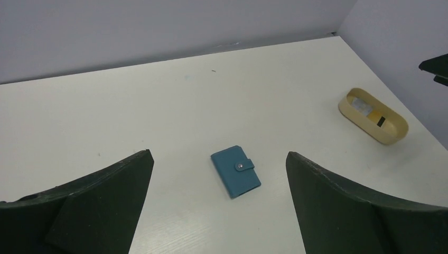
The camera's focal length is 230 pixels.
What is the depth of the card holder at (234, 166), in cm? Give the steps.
Actual size ≈ 10.5 cm
Edges: (226, 149), (247, 192)
Apparent size = √((247 − 226)² + (192 − 149)²) = 48 px
Distance from the camera = focal length × actual size ÷ apparent size = 230 × 10.5 ÷ 48 = 50.3 cm
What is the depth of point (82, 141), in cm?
48.7
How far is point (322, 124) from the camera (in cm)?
64.1
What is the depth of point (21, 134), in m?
0.469
